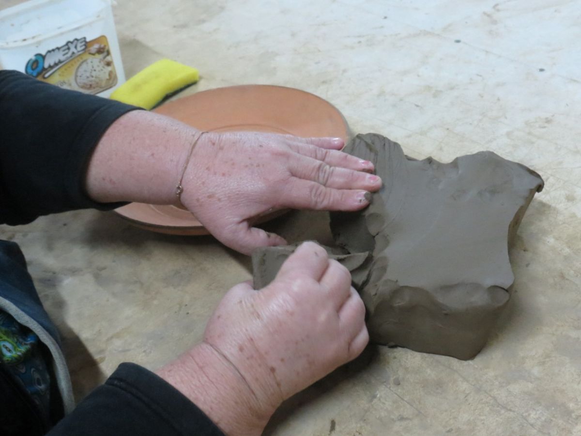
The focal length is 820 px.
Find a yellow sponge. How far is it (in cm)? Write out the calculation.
Pixel: (155, 84)
Edges: (113, 99), (197, 70)
Span in the image = √((197 − 113)² + (99 − 70)²) = 89 px
Physical span ≈ 9.9 cm
Distance = focal length × physical span ÷ span in the image = 820 × 9.9 ÷ 89 = 91.2 cm
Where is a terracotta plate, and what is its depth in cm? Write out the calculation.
Pixel: (239, 118)
Edges: (119, 214), (304, 92)
Span in the image = √((304 − 119)² + (214 − 92)²) = 222 px
Physical span ≈ 22.1 cm
Distance = focal length × physical span ÷ span in the image = 820 × 22.1 ÷ 222 = 81.6 cm
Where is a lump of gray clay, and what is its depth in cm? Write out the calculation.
Pixel: (436, 245)
Edges: (428, 351), (442, 163)
Span in the image = √((442 − 428)² + (351 − 163)²) = 189 px
Physical span ≈ 14.2 cm
Distance = focal length × physical span ÷ span in the image = 820 × 14.2 ÷ 189 = 61.6 cm
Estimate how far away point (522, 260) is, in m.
0.674
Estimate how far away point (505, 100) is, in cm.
83.8
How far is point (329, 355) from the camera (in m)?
0.573
